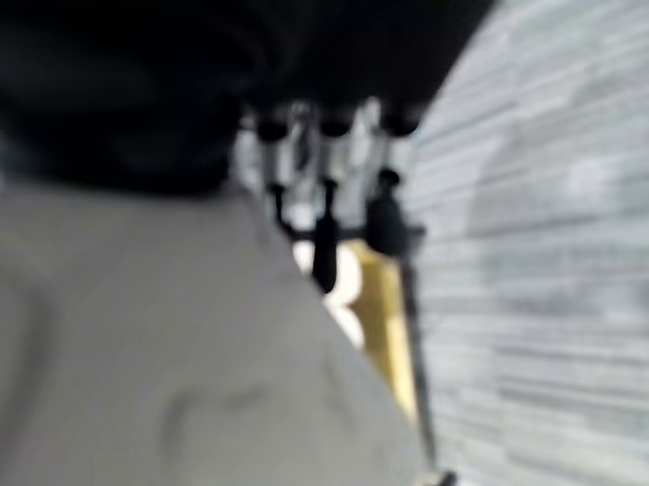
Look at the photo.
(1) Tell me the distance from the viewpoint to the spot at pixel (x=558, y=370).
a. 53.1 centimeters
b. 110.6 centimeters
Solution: a. 53.1 centimeters
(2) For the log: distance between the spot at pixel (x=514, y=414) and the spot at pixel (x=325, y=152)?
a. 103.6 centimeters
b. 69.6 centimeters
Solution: b. 69.6 centimeters
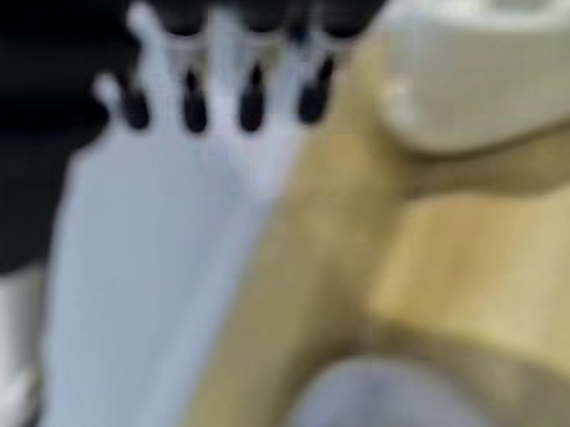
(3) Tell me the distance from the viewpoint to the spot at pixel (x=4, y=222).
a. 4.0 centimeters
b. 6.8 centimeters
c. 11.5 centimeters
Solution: b. 6.8 centimeters
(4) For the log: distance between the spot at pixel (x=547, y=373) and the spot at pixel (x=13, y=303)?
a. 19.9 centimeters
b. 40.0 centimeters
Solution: a. 19.9 centimeters
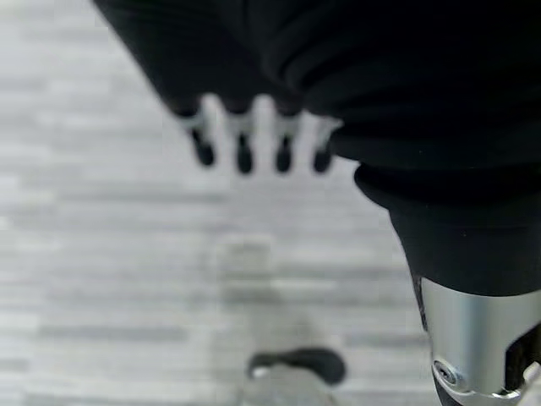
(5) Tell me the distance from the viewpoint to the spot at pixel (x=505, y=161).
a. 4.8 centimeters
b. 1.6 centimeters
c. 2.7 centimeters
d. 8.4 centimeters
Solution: d. 8.4 centimeters
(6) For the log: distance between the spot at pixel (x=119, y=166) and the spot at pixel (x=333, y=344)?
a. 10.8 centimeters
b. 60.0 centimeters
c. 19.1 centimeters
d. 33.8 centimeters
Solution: b. 60.0 centimeters
